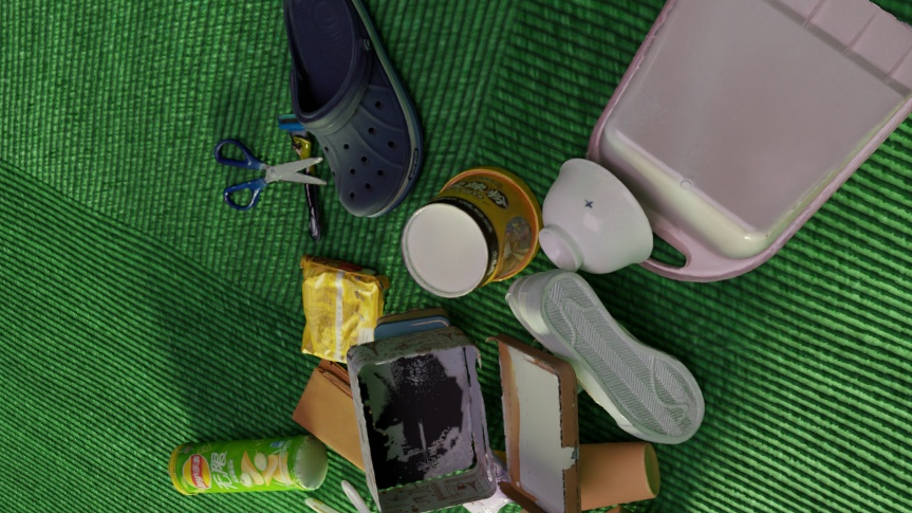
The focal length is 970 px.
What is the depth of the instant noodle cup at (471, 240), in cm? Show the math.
Edges: (402, 233), (539, 232)
Physical size parallel to the image plane ≈ 13.6 cm
Size in pixels = sqrt((539 - 402)^2 + (233 - 232)^2) = 137 px
Distance = focal length * physical size / size in pixels = 970 * 13.6 / 137 = 96.3 cm
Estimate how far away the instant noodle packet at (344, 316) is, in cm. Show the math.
Edges: (344, 261), (344, 363)
Physical size parallel to the image plane ≈ 11.6 cm
Size in pixels = 363 - 261 = 102 px
Distance = focal length * physical size / size in pixels = 970 * 11.6 / 102 = 110.3 cm
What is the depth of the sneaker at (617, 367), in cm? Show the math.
Edges: (527, 275), (690, 438)
Physical size parallel to the image plane ≈ 22.6 cm
Size in pixels = sqrt((690 - 527)^2 + (438 - 275)^2) = 231 px
Distance = focal length * physical size / size in pixels = 970 * 22.6 / 231 = 94.9 cm
